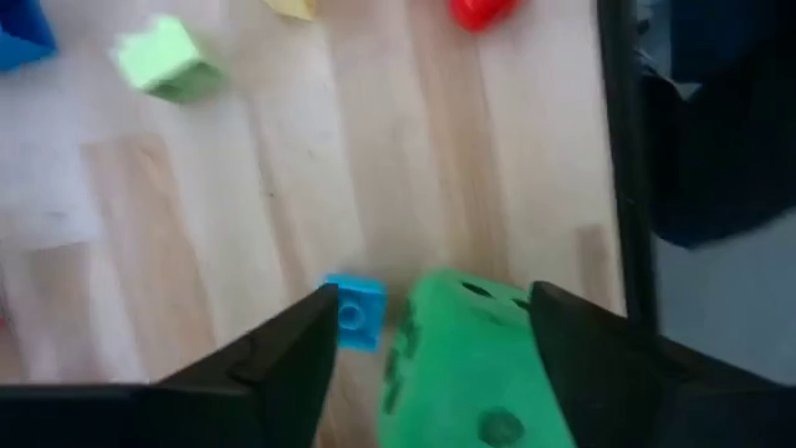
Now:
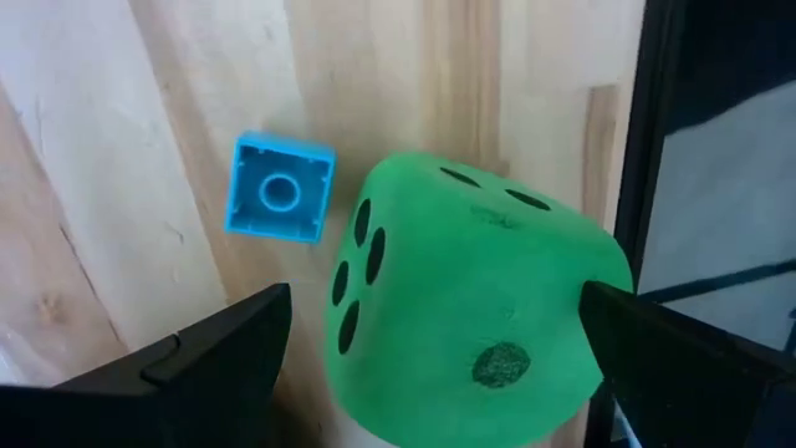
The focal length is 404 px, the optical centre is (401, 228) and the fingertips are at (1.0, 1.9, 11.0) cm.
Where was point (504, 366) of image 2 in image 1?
[504, 431]
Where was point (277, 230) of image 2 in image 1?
[350, 343]
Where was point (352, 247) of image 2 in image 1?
[401, 339]
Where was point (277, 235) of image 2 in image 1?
[350, 347]
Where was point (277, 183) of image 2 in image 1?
[349, 310]
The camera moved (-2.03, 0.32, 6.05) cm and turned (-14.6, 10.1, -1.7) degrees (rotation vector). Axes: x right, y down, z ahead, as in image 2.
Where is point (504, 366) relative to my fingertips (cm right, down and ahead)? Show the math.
Same point in image 1: (504, 431)
Lens distortion: small
Corrected for the turn = (504, 431) rotated by (14.6, -10.1, 1.7) degrees = (421, 312)
Shift in x = 421 - 504 = -83 px
Pixels from centre = 421 - 401 = 20 px
Depth = (focal length * move right - pixels from centre * move ahead) / shift = (404 * (-2.03) - 20 * 6.05) / (-83) = (-820.12 - 121) / (-83) = -941.12 / (-83) = 11.3 cm
Right of the camera = (x - centre x) * depth / focal length = (504 - 401) * 11.3 / 404 = 2.9 cm
Down from the camera = (y - centre y) * depth / focal length = (366 - 228) * 11.3 / 404 = 3.9 cm
Offset = (right, down, depth) - fingertips = (2.9, 3.9, 11.3) - (1.0, 1.9, 11.0) = (1.9, 2.0, 0.3) cm
If I closed now, would that point be between the fingertips? no
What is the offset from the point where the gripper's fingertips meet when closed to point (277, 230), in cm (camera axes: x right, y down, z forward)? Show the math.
Same point in image 1: (350, 343)
Lens distortion: small
Corrected for the turn = (350, 343) rotated by (14.6, -10.1, 1.7) degrees = (276, 237)
Shift in y = 237 - 230 = 7 px, too small to triangulate
Depth: about 13.7 cm
Right of the camera = (x - centre x) * depth / focal length = (277 - 401) * 13.7 / 404 = -4.2 cm
Down from the camera = (y - centre y) * depth / focal length = (230 - 228) * 13.7 / 404 = 0.1 cm
Offset = (right, down, depth) - fingertips = (-4.2, 0.1, 13.7) - (1.0, 1.9, 11.0) = (-5.2, -1.8, 2.7) cm
If I closed now, would that point be between the fingertips? no
